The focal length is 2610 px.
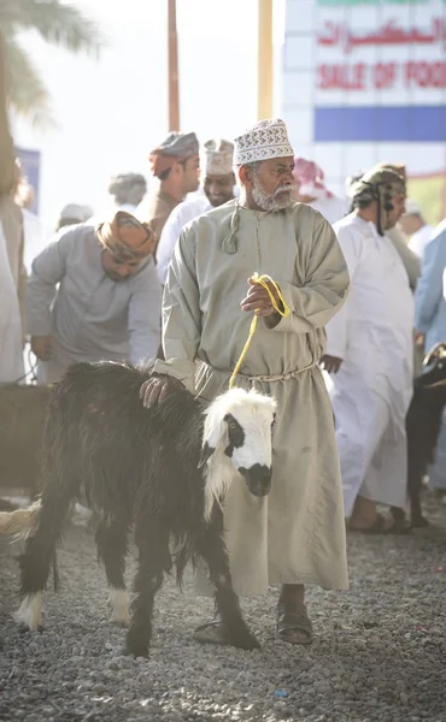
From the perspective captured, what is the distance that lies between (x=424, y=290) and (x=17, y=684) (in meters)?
8.53

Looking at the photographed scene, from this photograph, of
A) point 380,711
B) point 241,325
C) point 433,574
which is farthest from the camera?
point 433,574

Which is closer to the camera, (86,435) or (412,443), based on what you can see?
(86,435)

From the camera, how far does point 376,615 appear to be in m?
12.1

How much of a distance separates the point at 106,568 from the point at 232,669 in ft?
5.20

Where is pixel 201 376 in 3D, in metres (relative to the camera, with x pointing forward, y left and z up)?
(11.05, 0.09, -0.06)

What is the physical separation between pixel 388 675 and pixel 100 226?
20.7 ft

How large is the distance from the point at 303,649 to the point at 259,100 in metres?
5.59

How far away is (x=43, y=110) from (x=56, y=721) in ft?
155

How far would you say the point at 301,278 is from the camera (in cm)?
1081

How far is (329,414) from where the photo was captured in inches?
431

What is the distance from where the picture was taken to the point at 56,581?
1159cm

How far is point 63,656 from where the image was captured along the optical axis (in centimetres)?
1008

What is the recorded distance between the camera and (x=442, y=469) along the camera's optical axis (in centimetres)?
1864

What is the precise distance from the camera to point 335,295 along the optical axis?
35.3 ft

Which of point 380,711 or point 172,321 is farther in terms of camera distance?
point 172,321

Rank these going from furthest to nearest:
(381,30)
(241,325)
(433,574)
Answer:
(381,30), (433,574), (241,325)

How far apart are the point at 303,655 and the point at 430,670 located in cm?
55

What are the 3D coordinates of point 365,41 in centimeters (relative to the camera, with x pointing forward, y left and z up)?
(4075, -223, 499)

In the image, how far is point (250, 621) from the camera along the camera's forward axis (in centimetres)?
1158

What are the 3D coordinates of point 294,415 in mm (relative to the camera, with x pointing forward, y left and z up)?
(10781, -296, -226)

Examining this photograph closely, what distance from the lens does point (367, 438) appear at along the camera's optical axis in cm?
1642

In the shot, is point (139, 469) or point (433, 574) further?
point (433, 574)
